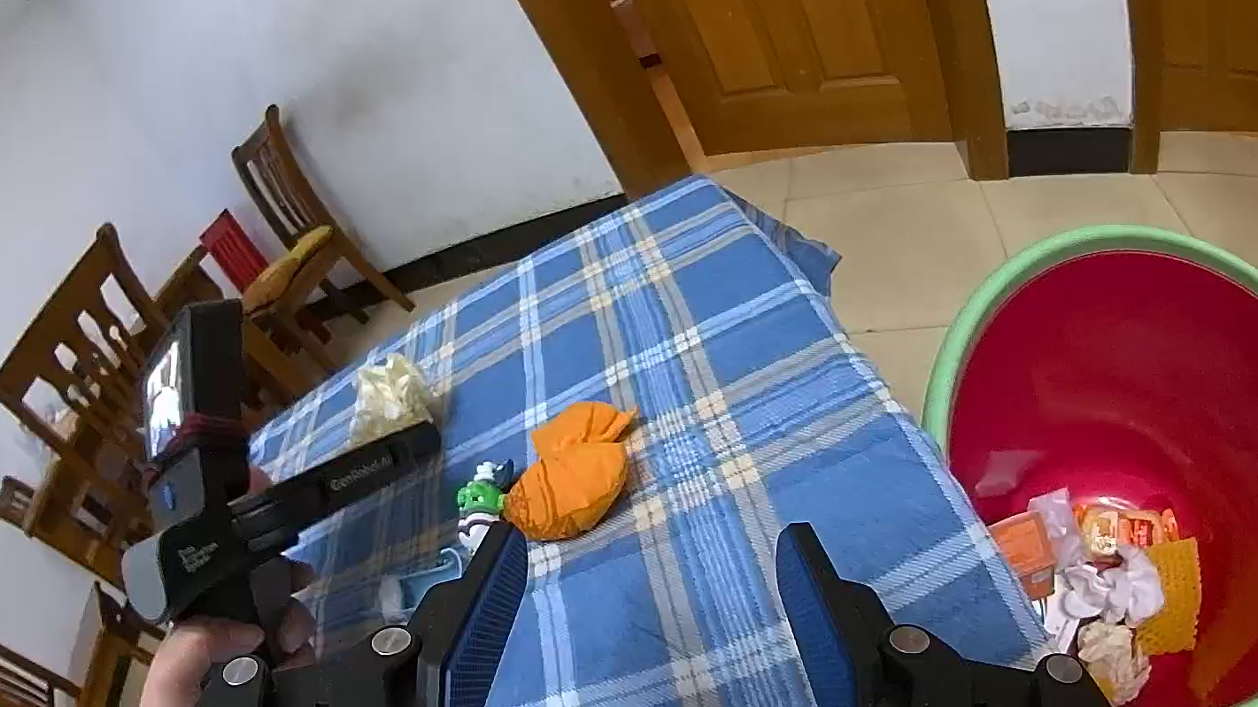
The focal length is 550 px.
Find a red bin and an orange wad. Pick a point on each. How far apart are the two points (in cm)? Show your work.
Red bin: pixel (960, 353), depth ≈ 21.5 cm
Orange wad: pixel (572, 472), depth ≈ 20.3 cm
Difference in the image plane ≈ 17.3 cm
Depth difference = 21.5 - 20.3 = 1.2 cm
Total distance = sqrt(difference in the image plane^2 + depth difference^2) = sqrt(17.3^2 + 1.2^2) = 17.3 cm
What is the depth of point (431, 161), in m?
1.447
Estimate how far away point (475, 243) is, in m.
1.688
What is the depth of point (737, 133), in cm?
150.9
